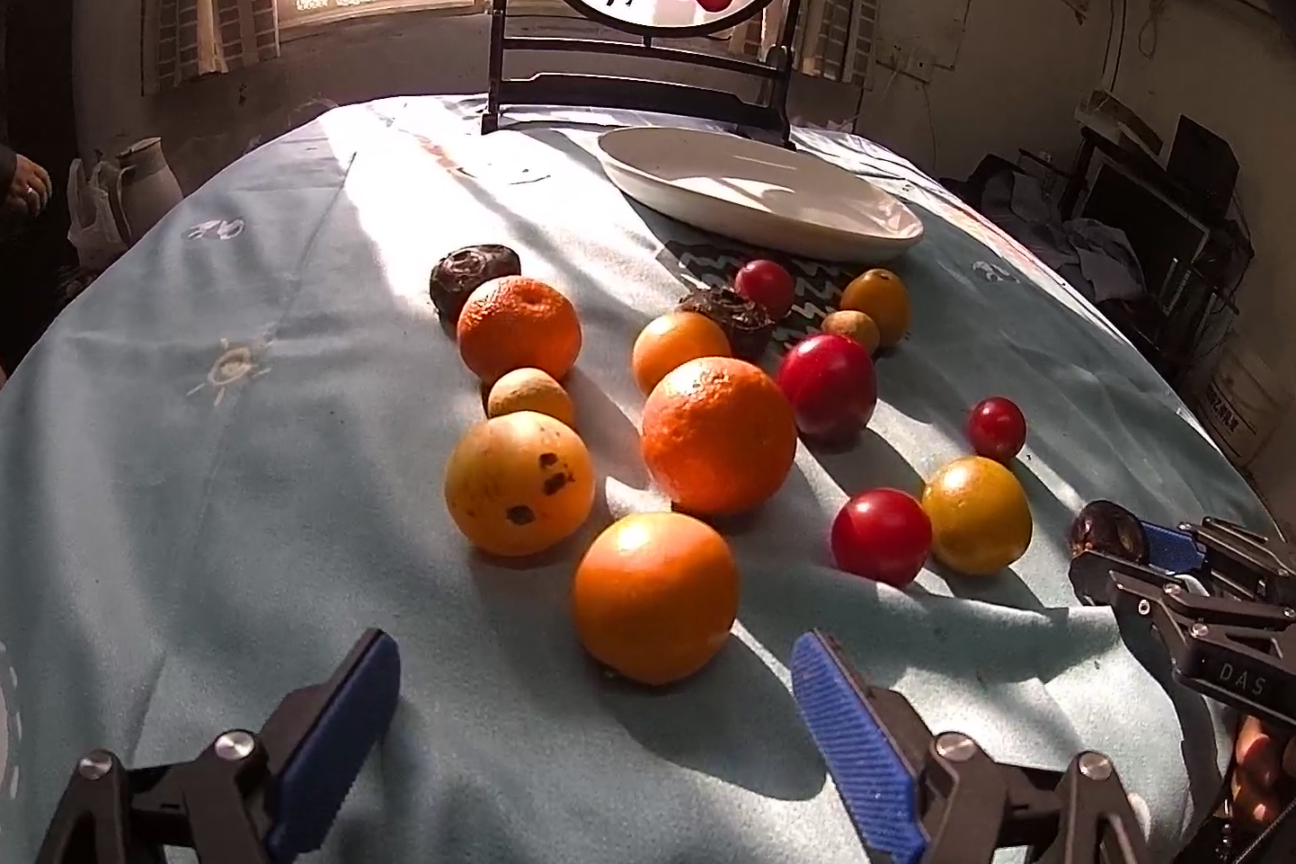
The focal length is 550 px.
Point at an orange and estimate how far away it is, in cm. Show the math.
Position in the image: (656, 583)
Edge pixels: (615, 670), (696, 520)
Size in pixels = √((696 - 615)² + (670 - 520)²) = 170 px
True size ≈ 3.7 cm
Distance from the camera = focal length × true size / size in pixels = 550 × 3.7 / 170 = 12.0 cm
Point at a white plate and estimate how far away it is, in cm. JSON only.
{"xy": [746, 190], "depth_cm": 39.5}
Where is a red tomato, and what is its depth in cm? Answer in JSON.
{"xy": [881, 538], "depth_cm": 13.9}
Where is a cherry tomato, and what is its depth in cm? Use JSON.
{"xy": [996, 425], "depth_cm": 19.1}
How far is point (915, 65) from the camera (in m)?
0.937
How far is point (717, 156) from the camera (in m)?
0.433
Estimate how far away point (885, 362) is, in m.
0.245
